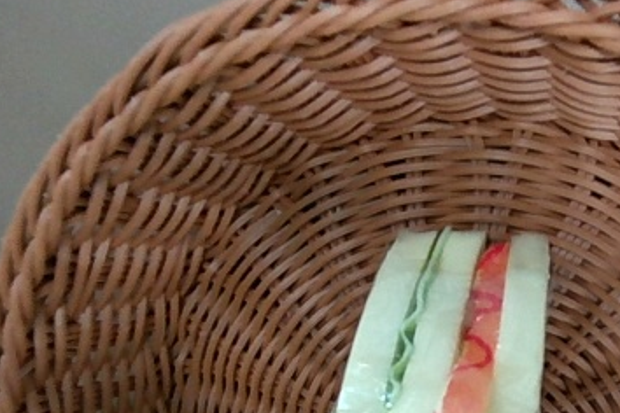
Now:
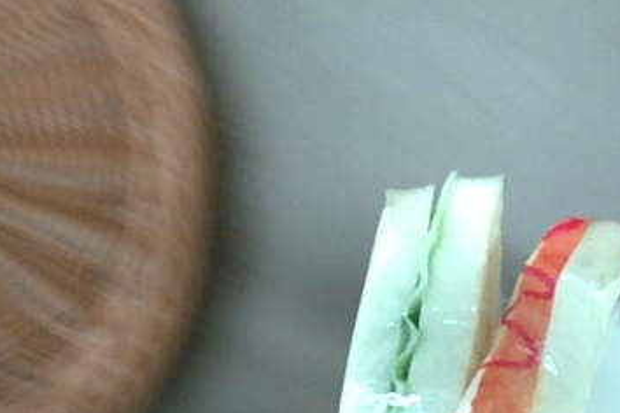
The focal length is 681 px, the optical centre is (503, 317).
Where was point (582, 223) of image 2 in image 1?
moved
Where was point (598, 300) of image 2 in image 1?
moved
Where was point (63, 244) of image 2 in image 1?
out of view
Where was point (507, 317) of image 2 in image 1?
moved
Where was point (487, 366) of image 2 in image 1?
moved
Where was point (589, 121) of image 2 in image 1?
out of view
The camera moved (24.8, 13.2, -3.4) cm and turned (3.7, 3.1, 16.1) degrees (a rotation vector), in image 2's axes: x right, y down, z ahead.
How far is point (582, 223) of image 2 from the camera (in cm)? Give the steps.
Match in image 1: it moved, so can't triangulate
Depth by eye ≈ 14.9 cm
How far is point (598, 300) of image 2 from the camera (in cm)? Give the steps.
Match in image 1: it moved, so can't triangulate
Depth by eye ≈ 13.7 cm
